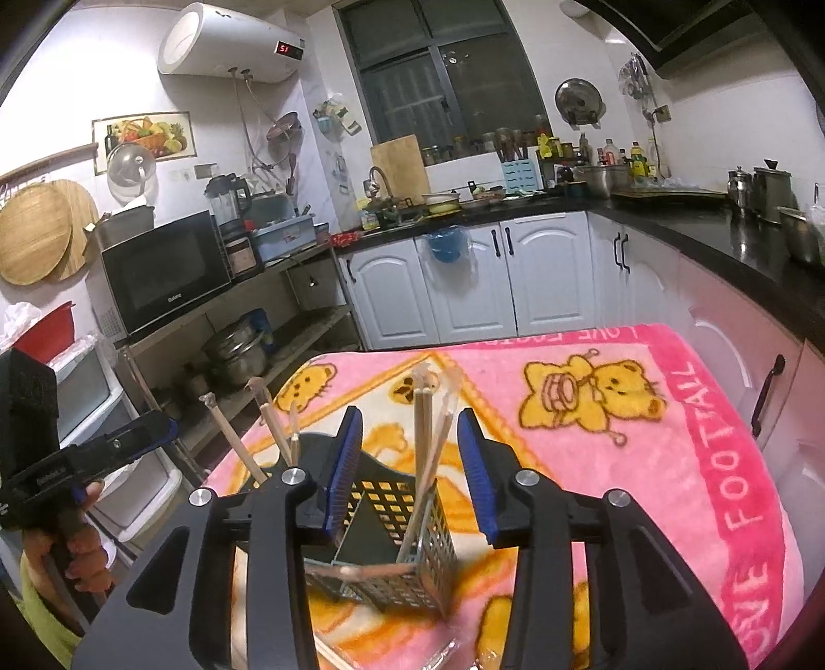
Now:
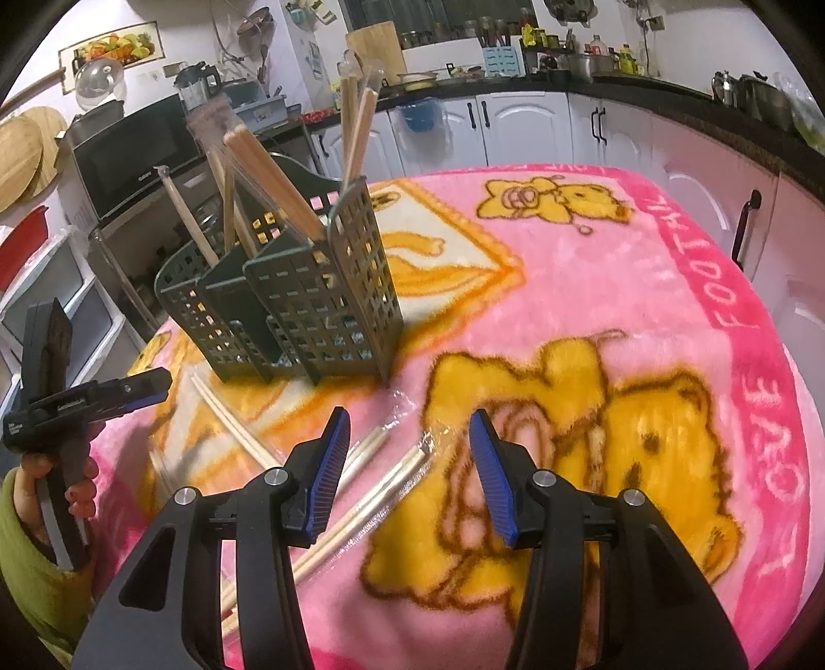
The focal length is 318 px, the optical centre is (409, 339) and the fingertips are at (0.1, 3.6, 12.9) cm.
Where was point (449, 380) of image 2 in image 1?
[498, 621]
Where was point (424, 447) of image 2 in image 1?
[476, 668]
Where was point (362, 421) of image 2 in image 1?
[426, 648]
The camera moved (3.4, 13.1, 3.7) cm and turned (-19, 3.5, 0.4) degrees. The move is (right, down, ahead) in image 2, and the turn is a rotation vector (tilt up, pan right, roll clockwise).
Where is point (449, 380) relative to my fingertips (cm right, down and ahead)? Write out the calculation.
In image 1: (498, 621)
Lens distortion: too large to triangulate
Estimated depth ≈ 20.4 cm
Right of the camera = (x - centre x) * depth / focal length = (449 - 409) * 20.4 / 318 = 2.6 cm
Down from the camera = (y - centre y) * depth / focal length = (380 - 339) * 20.4 / 318 = 2.6 cm
From the fingertips = (right, down, depth) - fingertips = (2.6, 2.6, 20.4) - (0.1, 3.6, 12.9) = (2.5, -1.0, 7.5) cm
Would closing now pinch that exact spot? no
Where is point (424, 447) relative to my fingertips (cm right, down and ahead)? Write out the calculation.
In image 1: (476, 668)
Lens distortion: too large to triangulate
Estimated depth ≈ 17.7 cm
Right of the camera ≈ 0.9 cm
Down from the camera ≈ 6.3 cm
From the fingertips = (right, down, depth) - fingertips = (0.9, 6.3, 17.7) - (0.1, 3.6, 12.9) = (0.8, 2.7, 4.8) cm
Would closing now pinch that exact spot? no
